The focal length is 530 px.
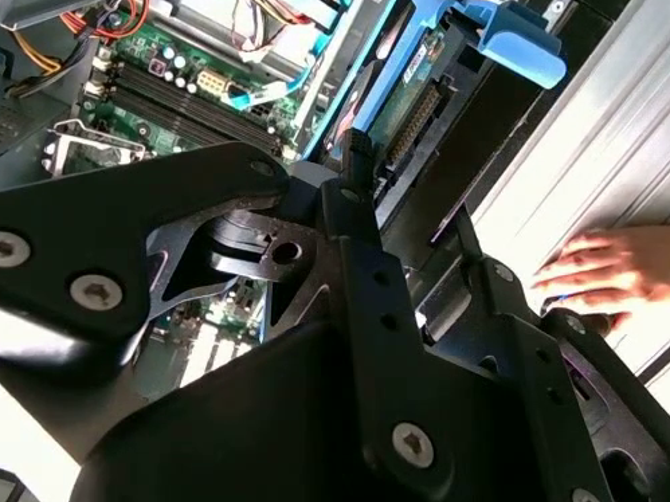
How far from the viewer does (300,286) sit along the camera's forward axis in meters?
0.118

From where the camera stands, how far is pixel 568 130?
42.7cm

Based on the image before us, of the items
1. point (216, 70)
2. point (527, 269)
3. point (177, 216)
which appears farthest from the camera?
point (527, 269)

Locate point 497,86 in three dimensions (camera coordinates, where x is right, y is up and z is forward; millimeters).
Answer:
(41, 41, 129)

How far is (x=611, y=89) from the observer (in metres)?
0.407

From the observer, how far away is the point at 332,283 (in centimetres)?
9.4

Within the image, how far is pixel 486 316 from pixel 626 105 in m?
0.386

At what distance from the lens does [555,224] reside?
477 mm

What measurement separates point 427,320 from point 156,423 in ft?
0.266

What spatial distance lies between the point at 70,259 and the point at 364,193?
69mm

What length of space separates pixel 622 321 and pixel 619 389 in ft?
1.363

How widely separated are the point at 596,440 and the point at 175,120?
38.0 cm

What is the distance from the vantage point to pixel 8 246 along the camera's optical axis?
0.071 meters

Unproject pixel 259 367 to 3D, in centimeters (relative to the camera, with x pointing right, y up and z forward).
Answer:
(-1.0, -1.6, 7.6)

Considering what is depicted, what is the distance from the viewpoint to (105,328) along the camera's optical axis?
0.219ft

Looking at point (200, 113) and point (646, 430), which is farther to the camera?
point (200, 113)

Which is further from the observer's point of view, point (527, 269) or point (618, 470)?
point (527, 269)

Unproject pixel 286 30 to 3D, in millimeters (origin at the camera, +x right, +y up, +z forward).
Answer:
(-35, 162, 384)

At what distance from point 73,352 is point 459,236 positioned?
100 mm

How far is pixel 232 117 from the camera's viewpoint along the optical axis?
40.8 centimetres

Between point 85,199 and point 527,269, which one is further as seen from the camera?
point 527,269

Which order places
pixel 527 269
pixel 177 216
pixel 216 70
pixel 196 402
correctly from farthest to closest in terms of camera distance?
pixel 527 269 > pixel 216 70 > pixel 177 216 > pixel 196 402

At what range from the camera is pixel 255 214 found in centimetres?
10.7
